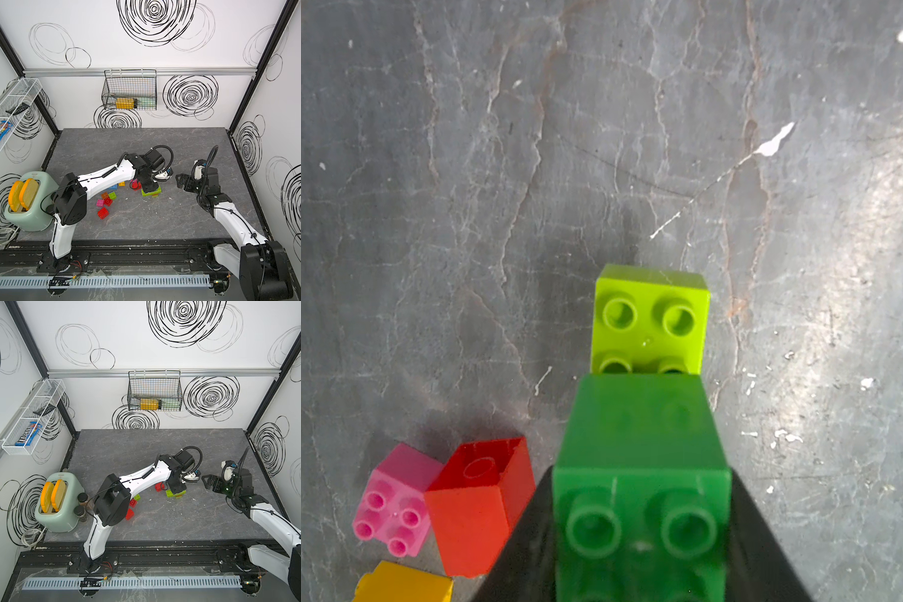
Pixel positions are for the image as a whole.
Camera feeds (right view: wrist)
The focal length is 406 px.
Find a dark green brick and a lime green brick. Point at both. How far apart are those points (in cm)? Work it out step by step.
Dark green brick: pixel (641, 506), depth ≈ 7.1 cm
Lime green brick: pixel (652, 319), depth ≈ 11.1 cm
Offset in the image plane ≈ 2.6 cm
Depth offset = 11.1 - 7.1 = 4.0 cm
Total distance = √(offset in the image plane² + depth offset²) = √(2.6² + 4.0²) = 4.8 cm
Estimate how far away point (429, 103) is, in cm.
16.0
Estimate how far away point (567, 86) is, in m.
0.156
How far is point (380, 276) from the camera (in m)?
0.176
